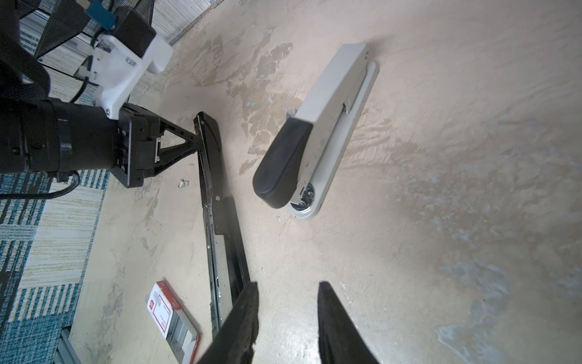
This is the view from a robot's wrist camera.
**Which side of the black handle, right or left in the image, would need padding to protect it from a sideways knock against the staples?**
left

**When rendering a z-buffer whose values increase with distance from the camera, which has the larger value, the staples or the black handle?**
the staples

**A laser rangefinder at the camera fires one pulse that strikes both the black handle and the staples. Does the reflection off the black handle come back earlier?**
yes

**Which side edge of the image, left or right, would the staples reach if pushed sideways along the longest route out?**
right

